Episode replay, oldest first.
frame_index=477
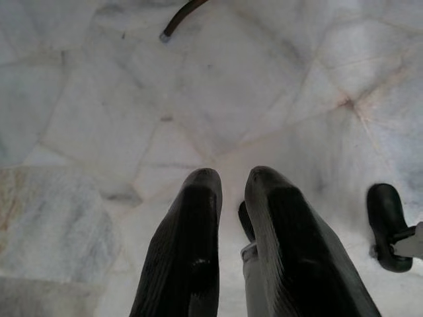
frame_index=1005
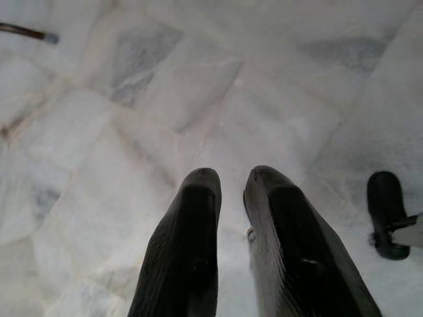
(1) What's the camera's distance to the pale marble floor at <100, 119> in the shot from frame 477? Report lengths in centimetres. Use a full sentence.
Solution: The z-distance from the camera to the pale marble floor at <100, 119> in the shot from frame 477 is 77.5 centimetres.
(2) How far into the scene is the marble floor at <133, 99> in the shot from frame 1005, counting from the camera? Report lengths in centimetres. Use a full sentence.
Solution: The marble floor at <133, 99> in the shot from frame 1005 appears at a camera distance of 73.0 centimetres.
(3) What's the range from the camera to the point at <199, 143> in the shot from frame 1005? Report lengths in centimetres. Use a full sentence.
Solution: Seen from the camera, the point at <199, 143> in the shot from frame 1005 lies at a depth of 68.7 centimetres.
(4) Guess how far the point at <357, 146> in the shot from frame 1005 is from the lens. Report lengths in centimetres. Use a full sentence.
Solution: The camera sees the point at <357, 146> in the shot from frame 1005 at a depth of 62.5 centimetres.
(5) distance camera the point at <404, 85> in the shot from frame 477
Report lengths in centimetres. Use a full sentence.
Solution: The point at <404, 85> in the shot from frame 477 lies at roughly 64.2 centimetres from the camera.
